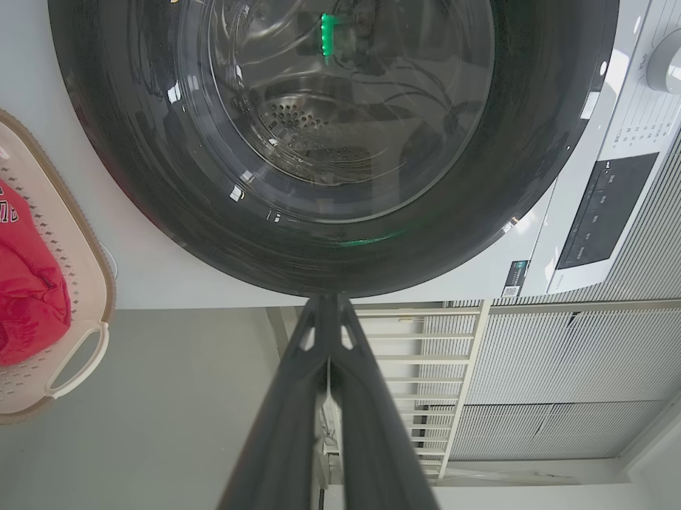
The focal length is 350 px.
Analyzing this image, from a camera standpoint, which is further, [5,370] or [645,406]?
[645,406]

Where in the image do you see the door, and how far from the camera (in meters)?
(328,142), 0.406 meters

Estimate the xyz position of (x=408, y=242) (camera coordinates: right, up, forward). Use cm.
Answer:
(8.0, 1.5, 41.1)

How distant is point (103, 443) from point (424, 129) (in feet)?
2.437

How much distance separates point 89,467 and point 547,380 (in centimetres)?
228.6

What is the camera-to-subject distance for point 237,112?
388 millimetres

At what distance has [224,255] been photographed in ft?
1.359

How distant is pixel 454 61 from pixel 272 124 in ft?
0.673

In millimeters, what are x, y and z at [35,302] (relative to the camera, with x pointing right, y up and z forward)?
(-359, -56, 386)

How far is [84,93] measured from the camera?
0.311 m

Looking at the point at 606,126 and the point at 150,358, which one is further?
the point at 150,358

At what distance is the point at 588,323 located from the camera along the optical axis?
1822 mm

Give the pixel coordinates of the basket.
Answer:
(79, 355)

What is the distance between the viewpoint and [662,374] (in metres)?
1.964

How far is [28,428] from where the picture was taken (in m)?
0.452

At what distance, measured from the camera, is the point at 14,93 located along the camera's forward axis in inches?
13.32

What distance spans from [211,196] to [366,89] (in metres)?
0.208

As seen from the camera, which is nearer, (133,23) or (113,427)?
(133,23)

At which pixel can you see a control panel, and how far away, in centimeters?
(604, 213), 44.0 centimeters

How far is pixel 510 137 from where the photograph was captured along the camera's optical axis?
13.42 inches

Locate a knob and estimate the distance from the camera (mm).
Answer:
[679, 49], 312 mm
